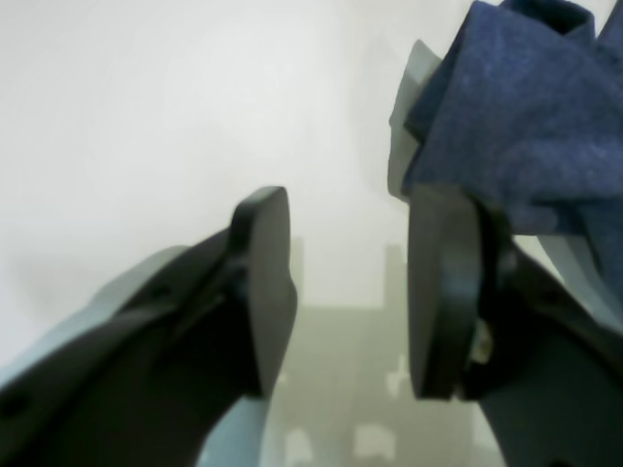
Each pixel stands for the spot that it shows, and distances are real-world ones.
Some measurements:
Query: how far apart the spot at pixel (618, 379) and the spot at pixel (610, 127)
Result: 15.2 centimetres
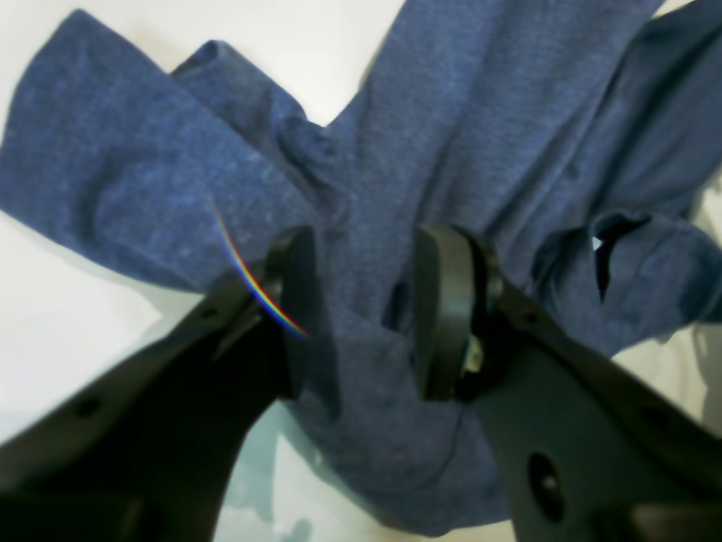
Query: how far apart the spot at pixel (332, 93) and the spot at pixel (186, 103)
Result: 8.1 centimetres
